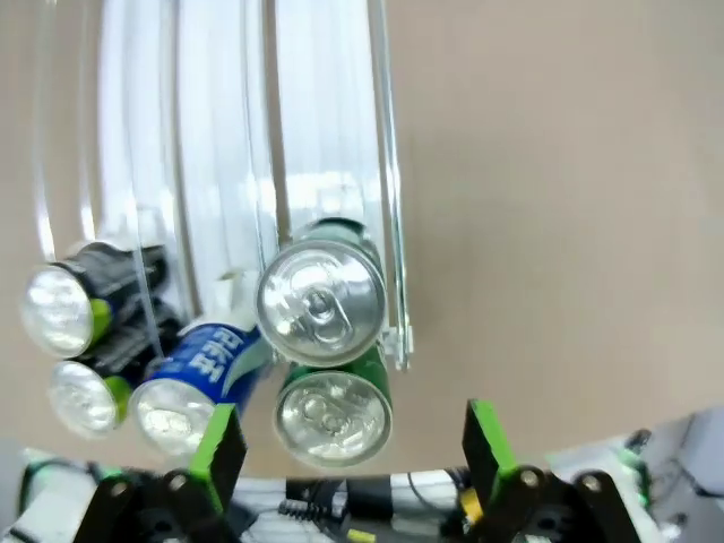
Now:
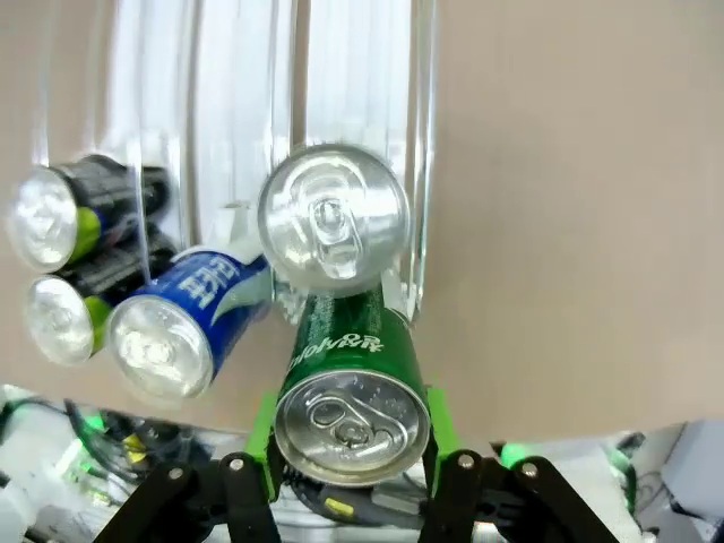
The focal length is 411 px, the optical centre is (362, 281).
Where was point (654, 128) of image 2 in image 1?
[620, 146]
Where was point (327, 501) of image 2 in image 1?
[349, 532]
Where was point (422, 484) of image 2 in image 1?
[441, 505]
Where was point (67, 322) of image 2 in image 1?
[90, 400]
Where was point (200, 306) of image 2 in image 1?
[211, 379]
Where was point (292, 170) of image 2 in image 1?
[279, 264]
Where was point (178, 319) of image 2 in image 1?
[193, 397]
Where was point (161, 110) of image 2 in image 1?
[150, 188]
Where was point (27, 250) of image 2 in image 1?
[46, 340]
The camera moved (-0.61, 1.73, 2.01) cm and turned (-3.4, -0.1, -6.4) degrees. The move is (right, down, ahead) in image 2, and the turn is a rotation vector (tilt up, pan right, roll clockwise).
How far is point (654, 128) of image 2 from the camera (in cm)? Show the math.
Same point in image 1: (620, 146)
Lens distortion: too large to triangulate
Depth ~ 24.1 cm
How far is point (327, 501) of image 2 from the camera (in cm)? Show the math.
Same point in image 1: (349, 532)
Lens distortion: too large to triangulate
Depth ~ 48.4 cm
